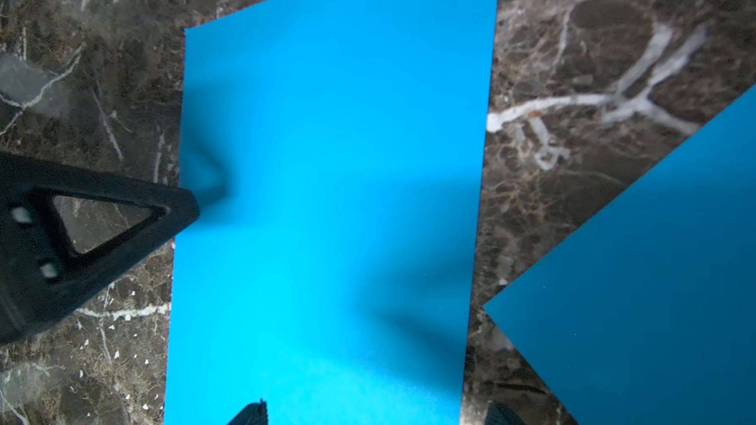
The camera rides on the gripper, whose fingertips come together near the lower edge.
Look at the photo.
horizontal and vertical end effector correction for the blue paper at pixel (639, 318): Right 93 mm, up 26 mm
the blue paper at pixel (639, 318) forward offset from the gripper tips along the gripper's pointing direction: 16 mm
